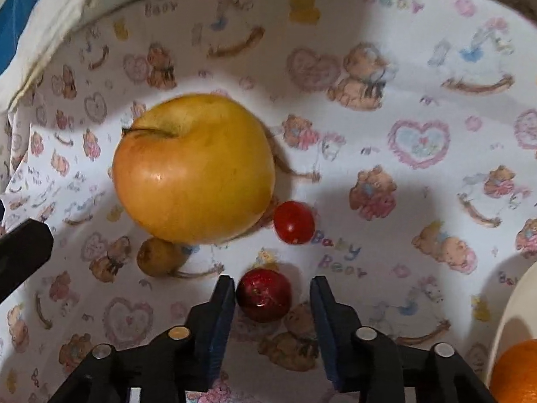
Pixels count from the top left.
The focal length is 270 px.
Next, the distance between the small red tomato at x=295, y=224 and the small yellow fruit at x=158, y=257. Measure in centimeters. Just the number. 7.9
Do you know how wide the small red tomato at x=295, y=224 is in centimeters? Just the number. 2.3
